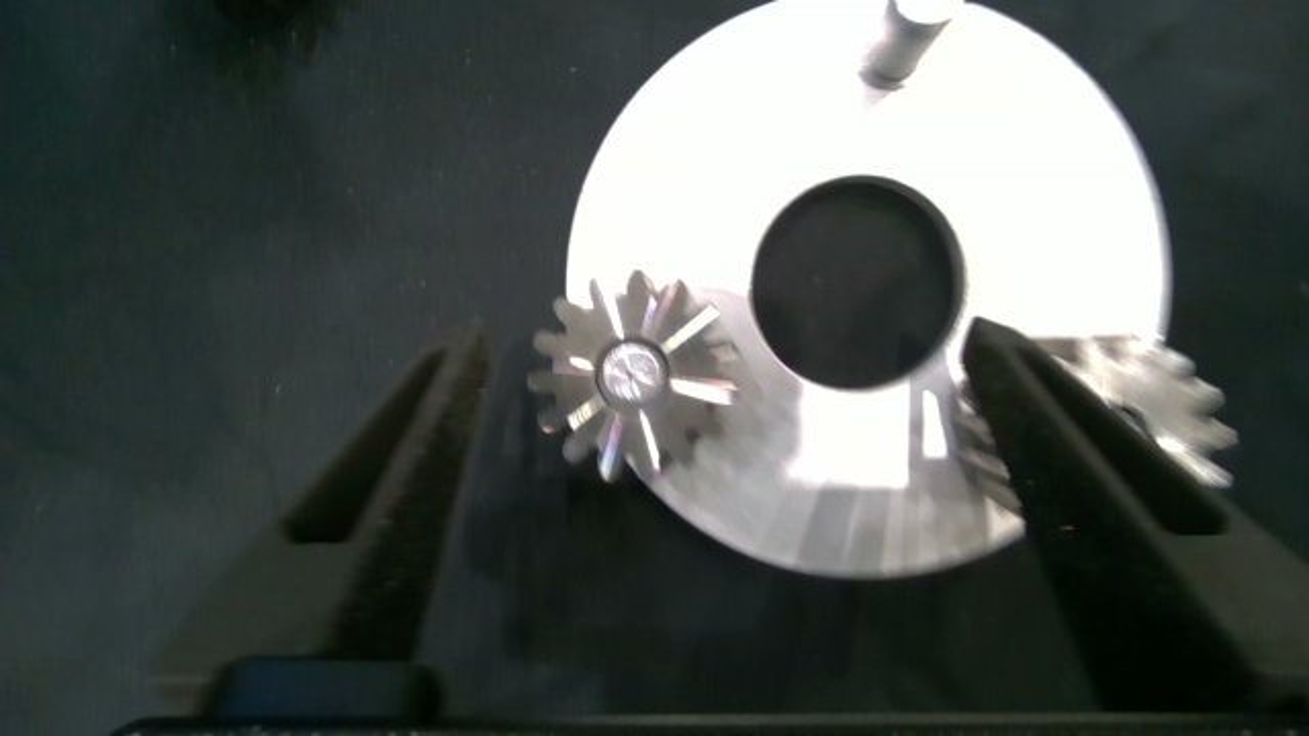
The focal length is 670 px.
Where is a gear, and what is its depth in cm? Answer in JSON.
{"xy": [639, 381], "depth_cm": 13.4}
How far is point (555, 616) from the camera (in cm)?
17.0
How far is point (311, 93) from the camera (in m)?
0.171
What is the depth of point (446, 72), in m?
0.168
